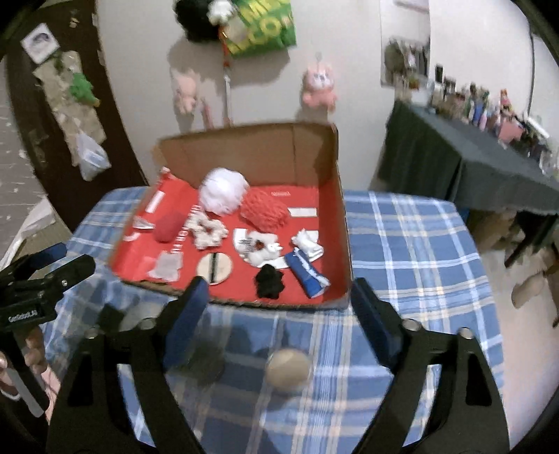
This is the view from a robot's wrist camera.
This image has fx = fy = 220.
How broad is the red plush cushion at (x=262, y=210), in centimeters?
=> 7.8 centimeters
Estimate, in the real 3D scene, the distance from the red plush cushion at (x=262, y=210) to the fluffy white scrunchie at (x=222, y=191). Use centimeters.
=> 8.5 centimeters
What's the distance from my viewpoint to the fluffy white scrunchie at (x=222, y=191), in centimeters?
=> 35.8 centimeters
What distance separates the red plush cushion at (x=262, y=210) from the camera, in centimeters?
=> 32.8 centimeters
